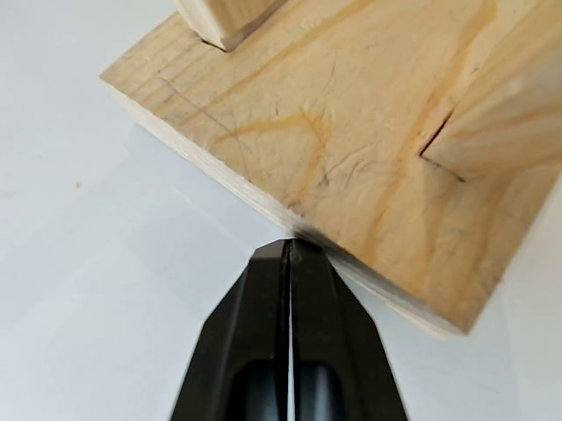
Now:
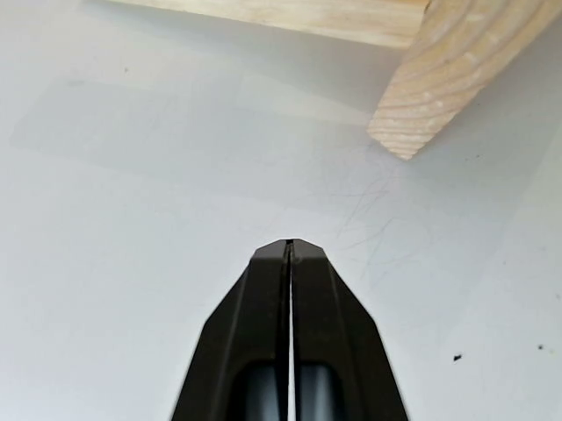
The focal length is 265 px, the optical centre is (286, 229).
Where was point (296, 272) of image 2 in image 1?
on the gripper
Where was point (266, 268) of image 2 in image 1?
on the gripper
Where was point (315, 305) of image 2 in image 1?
on the gripper
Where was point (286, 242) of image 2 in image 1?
on the gripper
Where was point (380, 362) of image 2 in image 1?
on the gripper
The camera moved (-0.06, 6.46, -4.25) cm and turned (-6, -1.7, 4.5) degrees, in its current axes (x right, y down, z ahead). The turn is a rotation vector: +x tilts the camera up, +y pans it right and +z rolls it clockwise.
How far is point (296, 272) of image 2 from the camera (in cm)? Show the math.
Same point in image 1: it moves with the camera, so can't triangulate
Depth ≈ 7.2 cm
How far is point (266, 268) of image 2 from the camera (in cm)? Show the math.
Same point in image 1: it moves with the camera, so can't triangulate
Depth ≈ 7.2 cm
